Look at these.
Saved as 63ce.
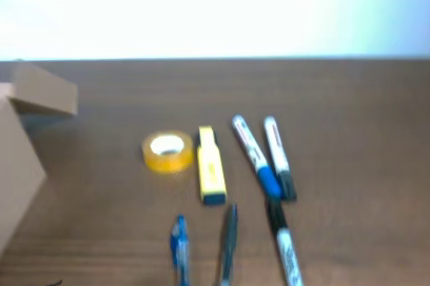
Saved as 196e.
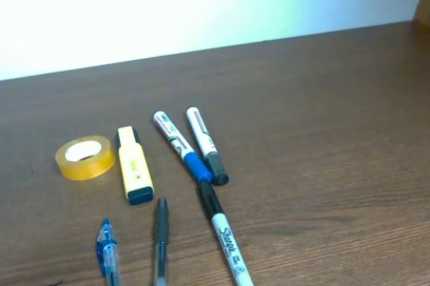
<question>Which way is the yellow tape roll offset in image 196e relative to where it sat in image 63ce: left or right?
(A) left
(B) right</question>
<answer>A</answer>
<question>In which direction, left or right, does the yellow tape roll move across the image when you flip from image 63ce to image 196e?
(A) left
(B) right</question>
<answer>A</answer>
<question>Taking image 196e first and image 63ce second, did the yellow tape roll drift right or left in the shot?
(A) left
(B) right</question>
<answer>B</answer>
